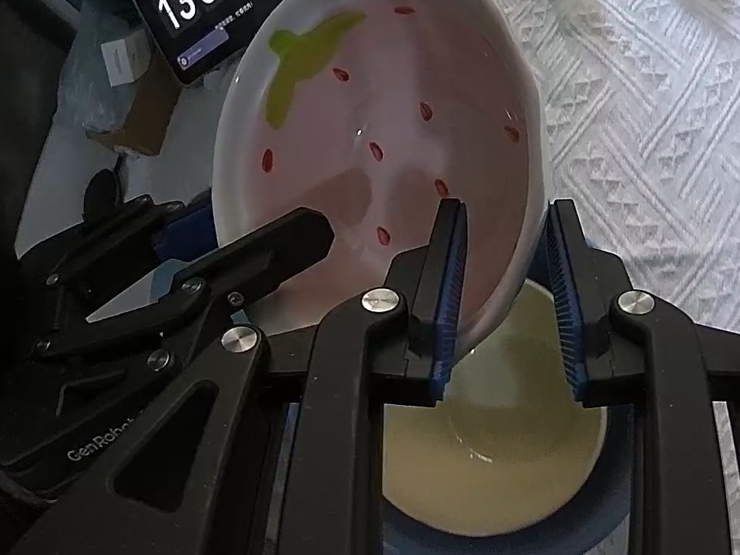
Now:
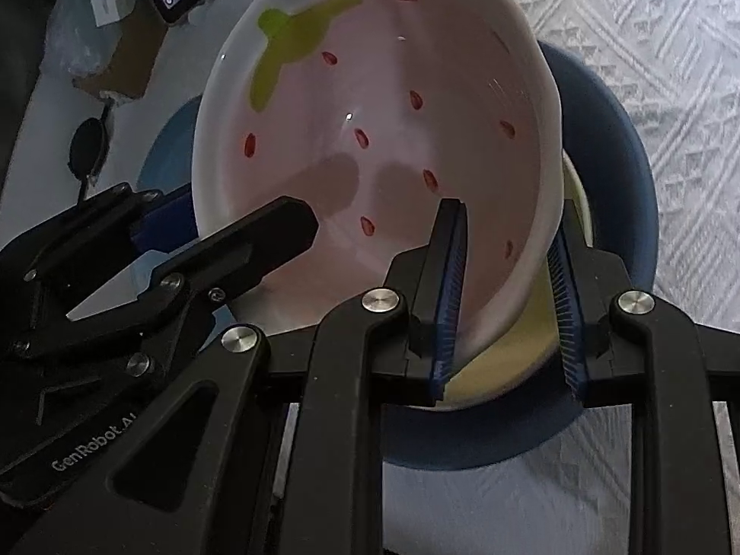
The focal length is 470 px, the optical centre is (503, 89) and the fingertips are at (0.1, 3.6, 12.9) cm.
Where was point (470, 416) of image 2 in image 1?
[475, 543]
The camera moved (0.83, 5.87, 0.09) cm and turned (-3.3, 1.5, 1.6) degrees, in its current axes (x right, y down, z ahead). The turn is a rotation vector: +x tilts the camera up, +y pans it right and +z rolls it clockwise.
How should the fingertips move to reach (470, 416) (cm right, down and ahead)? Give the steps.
Same point in image 1: (475, 543)
Lens distortion: too large to triangulate
Depth ~ 11.9 cm
Right of the camera ~ -1.0 cm
Down from the camera ~ 10.1 cm
Offset = (right, down, depth) - fingertips = (-1.0, 10.1, 11.9) - (0.1, 3.6, 12.9) = (-1.1, 6.5, -1.0) cm
Is that point where the fingertips would close? no
